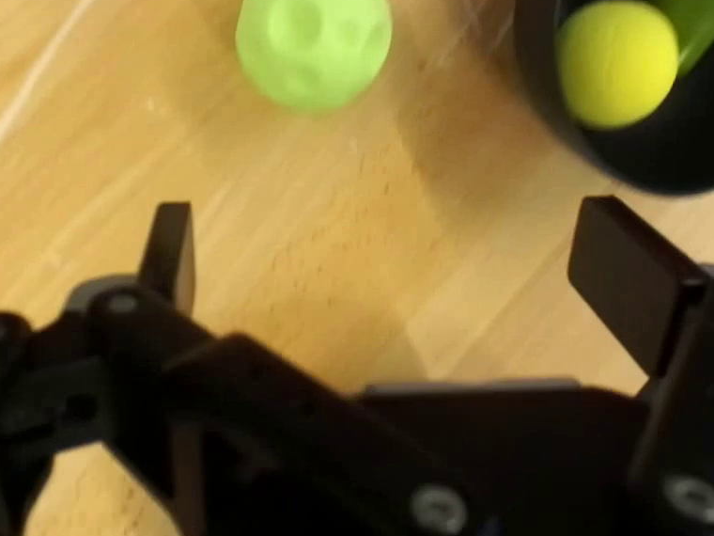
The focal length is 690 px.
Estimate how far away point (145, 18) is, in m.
0.30
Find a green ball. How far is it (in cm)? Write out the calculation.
Position in the image: (313, 28)
Edge pixels: (241, 13), (389, 47)
Apparent size = sqrt((389 - 241)^2 + (47 - 13)^2) = 152 px
Actual size ≈ 5.8 cm
Depth = focal length * actual size / apparent size = 690 * 5.8 / 152 = 26.3 cm
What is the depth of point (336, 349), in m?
0.35
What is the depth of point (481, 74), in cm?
34.7
